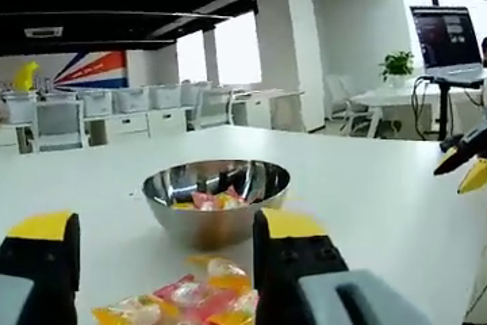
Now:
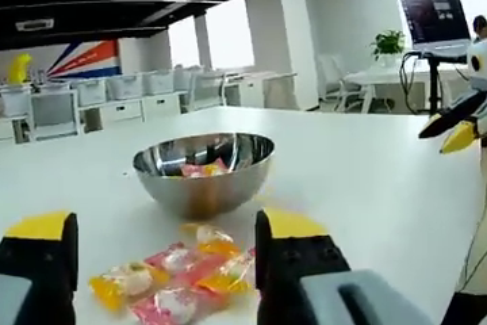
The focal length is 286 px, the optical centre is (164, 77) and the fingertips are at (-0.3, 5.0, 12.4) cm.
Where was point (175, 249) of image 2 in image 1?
[185, 282]
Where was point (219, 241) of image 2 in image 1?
[231, 275]
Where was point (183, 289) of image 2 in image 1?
out of view
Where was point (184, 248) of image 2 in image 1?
[194, 281]
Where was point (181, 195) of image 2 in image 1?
[192, 225]
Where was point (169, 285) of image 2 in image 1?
[180, 320]
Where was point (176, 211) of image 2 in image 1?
[186, 242]
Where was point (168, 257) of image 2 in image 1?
[178, 291]
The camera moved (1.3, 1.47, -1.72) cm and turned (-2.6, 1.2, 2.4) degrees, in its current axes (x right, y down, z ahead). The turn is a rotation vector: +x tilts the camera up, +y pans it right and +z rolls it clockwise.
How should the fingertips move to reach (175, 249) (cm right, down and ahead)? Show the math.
Same point in image 1: (185, 282)
Lens distortion: too large to triangulate
Estimated depth ~ 25.8 cm
Right of the camera ~ 1.1 cm
Down from the camera ~ 17.8 cm
From the fingertips = (right, down, depth) - fingertips = (1.1, 17.8, 25.8) - (-0.3, 5.0, 12.4) = (1.4, 12.8, 13.4) cm
Between the fingers? no
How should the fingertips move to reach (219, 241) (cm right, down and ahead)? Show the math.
Same point in image 1: (231, 275)
Lens distortion: too large to triangulate
Estimated depth ~ 26.0 cm
Right of the camera ~ 5.8 cm
Down from the camera ~ 17.2 cm
From the fingertips = (right, down, depth) - fingertips = (5.8, 17.2, 26.0) - (-0.3, 5.0, 12.4) = (6.1, 12.2, 13.6) cm
Between the fingers? no
